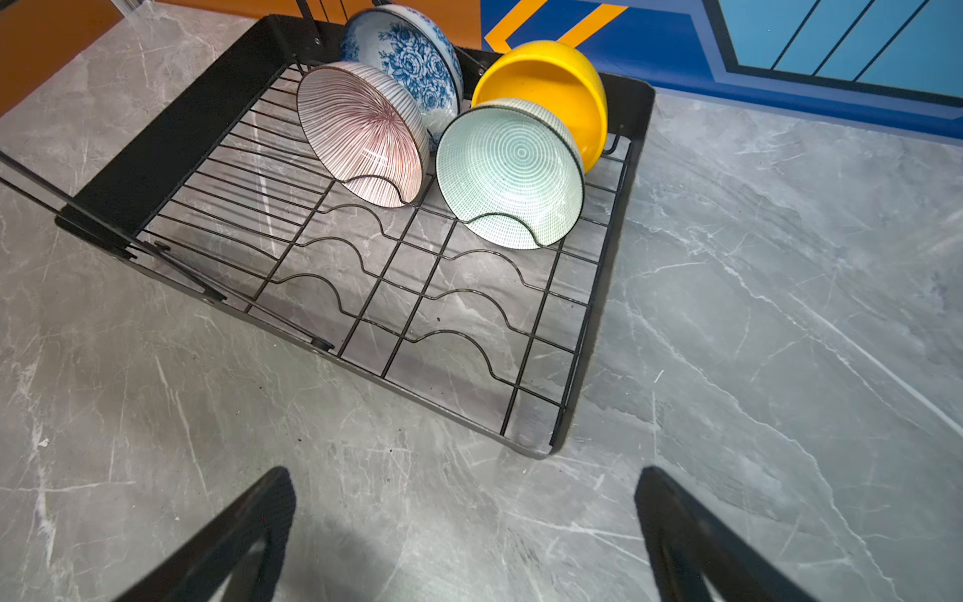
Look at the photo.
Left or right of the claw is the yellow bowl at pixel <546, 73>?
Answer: Easy: right.
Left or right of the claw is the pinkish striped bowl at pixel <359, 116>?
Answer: Easy: left.
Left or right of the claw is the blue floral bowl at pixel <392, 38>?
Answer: Easy: left.
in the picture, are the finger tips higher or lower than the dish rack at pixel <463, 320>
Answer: In the picture, the finger tips appear lower than the dish rack at pixel <463, 320>.
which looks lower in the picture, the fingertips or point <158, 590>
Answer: Point <158, 590> is lower in the picture.
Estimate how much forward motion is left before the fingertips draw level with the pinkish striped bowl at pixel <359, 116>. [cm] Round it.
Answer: Still 28 cm.
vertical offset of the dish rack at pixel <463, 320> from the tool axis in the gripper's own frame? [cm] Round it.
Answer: You'd move 6 cm down.
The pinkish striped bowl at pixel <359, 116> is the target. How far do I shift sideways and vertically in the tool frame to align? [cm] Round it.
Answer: Go 10 cm left and 8 cm up.
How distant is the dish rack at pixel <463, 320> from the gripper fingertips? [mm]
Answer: Looks like 185 mm.
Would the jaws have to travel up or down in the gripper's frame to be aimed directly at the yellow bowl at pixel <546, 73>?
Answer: Move the gripper up.
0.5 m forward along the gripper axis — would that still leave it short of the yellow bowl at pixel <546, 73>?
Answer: Nope
